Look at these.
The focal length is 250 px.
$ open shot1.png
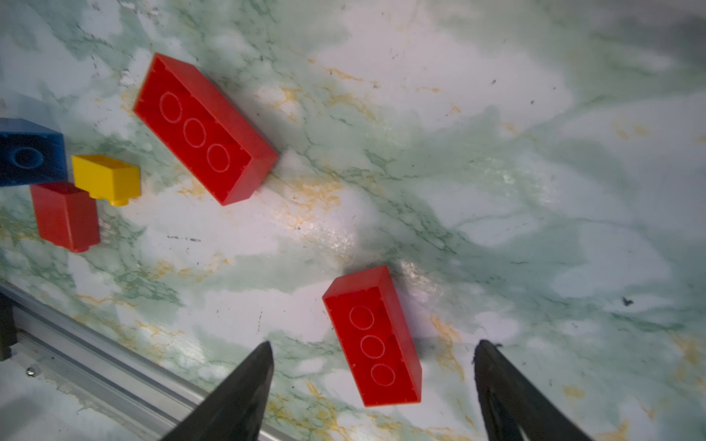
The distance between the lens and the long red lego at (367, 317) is 123 mm.
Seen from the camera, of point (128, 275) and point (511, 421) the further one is point (128, 275).
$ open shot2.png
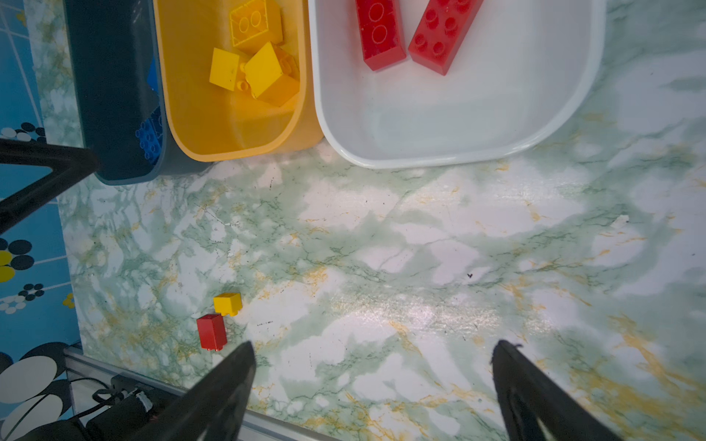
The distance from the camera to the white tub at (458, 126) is 200 mm.
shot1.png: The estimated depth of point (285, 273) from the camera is 154 mm.
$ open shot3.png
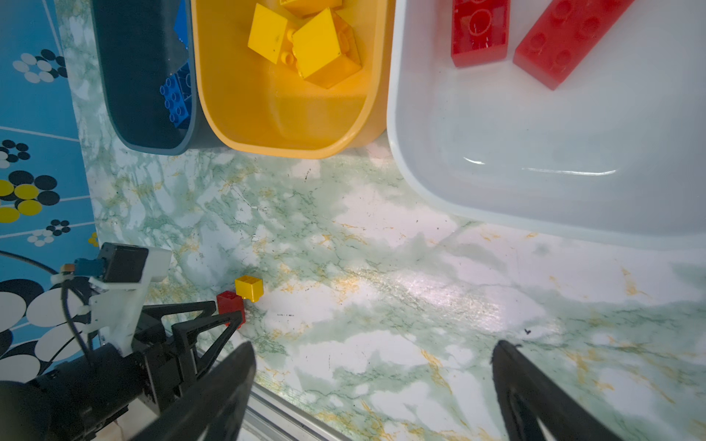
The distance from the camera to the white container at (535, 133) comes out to 161 mm.
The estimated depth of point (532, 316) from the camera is 182 mm.
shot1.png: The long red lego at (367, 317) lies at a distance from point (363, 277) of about 18 mm.
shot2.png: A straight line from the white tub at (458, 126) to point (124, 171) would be 407 mm long.
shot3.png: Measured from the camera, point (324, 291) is 265 mm away.
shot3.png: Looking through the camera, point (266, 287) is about 306 mm away.
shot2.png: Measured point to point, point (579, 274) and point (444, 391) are 150 mm apart.
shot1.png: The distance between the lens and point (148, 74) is 116 mm.
